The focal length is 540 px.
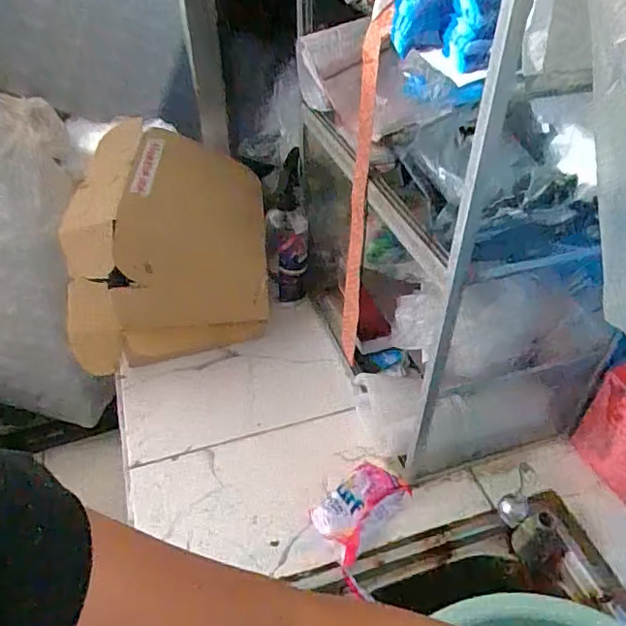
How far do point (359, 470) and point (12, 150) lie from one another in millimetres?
1082

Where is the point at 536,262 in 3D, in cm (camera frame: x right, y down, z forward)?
(19.4, -4.4, 47.2)

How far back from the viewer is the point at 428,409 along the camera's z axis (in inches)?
22.79

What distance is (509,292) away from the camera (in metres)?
0.51

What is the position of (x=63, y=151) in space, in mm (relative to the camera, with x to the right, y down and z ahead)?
(-578, -374, 1261)

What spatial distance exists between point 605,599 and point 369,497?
0.855 feet

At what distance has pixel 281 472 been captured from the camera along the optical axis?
2.184ft

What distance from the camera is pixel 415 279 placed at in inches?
25.79

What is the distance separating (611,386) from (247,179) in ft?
1.83

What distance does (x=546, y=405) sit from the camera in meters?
0.67

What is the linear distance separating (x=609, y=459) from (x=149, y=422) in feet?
1.86

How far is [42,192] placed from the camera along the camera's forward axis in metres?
1.22

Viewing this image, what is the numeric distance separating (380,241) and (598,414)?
0.33m

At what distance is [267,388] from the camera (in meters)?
0.77

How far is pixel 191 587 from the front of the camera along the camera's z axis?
0.946 feet

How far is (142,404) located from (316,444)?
24.3 centimetres

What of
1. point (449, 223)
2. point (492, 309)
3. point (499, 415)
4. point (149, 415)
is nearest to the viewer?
point (449, 223)

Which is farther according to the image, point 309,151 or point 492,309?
point 309,151

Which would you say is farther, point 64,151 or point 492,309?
point 64,151

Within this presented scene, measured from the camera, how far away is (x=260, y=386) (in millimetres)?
773

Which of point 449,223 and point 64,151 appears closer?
point 449,223

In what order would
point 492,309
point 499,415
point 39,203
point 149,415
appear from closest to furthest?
1. point 492,309
2. point 499,415
3. point 149,415
4. point 39,203

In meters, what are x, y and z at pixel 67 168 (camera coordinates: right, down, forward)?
(-0.567, -0.335, 1.258)
